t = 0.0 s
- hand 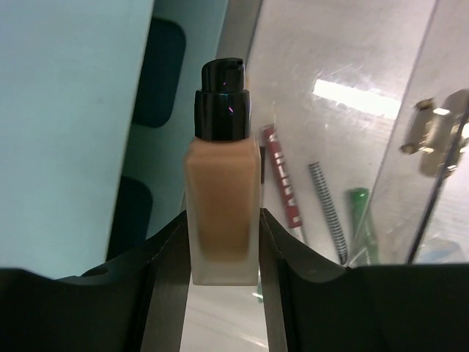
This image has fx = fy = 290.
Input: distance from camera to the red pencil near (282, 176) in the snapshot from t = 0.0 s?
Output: 0.260 m.
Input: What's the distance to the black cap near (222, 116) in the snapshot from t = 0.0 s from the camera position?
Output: 0.119 m.
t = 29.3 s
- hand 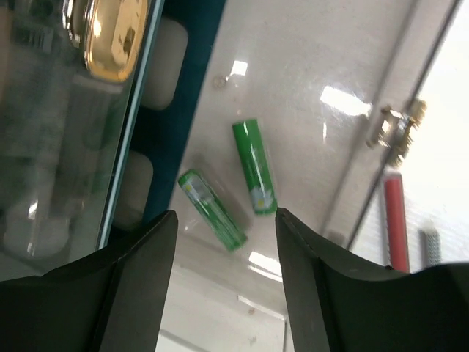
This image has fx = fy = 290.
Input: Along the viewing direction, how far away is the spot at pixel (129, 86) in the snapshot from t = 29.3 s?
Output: 0.141 m.
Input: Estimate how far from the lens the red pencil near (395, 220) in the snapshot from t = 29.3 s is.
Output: 0.197 m.
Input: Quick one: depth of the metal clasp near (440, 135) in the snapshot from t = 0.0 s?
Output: 0.230 m.
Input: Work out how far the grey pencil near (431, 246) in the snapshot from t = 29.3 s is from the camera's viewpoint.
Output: 0.200 m.
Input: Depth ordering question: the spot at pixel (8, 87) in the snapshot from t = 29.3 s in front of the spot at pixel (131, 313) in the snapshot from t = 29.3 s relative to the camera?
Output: No.
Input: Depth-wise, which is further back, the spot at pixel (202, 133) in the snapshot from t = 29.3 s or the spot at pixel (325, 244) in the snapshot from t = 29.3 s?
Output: The spot at pixel (202, 133) in the snapshot from t = 29.3 s.
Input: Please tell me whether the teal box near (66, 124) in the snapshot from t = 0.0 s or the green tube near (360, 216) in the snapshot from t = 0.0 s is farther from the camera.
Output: The green tube.
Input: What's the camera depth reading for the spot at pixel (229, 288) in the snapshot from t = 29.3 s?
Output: 0.244 m.
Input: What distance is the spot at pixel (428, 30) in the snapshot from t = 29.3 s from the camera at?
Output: 0.183 m.
